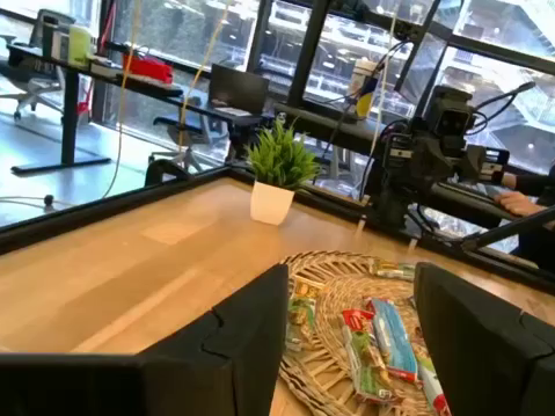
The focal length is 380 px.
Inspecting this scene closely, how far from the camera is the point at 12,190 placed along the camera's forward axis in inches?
96.63

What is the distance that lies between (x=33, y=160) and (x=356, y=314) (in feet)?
10.593

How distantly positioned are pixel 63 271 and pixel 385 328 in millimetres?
339

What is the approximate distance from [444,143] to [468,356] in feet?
1.845

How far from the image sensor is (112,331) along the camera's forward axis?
1.101 ft

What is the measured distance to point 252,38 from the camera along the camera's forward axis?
141.49 inches

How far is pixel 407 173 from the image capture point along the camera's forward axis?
644 millimetres

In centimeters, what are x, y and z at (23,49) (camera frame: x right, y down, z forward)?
(-157.4, -99.0, 247.2)

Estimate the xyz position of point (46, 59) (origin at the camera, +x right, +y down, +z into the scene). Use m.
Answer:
(-1.380, -0.892, 2.374)

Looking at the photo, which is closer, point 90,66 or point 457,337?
point 457,337

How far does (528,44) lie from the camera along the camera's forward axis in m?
3.013

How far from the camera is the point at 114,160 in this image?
3406mm

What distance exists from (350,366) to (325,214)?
1.474 ft

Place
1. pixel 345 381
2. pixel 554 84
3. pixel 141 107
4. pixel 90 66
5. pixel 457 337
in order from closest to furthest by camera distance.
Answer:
pixel 457 337 → pixel 345 381 → pixel 90 66 → pixel 554 84 → pixel 141 107

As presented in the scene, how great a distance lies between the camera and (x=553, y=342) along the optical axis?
0.056 meters

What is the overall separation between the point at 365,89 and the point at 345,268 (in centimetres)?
104.7

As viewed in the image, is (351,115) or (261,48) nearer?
(351,115)

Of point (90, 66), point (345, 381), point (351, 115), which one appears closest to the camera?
point (345, 381)

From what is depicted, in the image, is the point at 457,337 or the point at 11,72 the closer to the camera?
the point at 457,337

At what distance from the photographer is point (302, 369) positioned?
349 millimetres

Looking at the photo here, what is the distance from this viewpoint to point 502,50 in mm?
3095

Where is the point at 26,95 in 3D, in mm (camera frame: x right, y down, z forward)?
(-2452, -1101, 3881)

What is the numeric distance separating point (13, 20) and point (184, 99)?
10.396ft
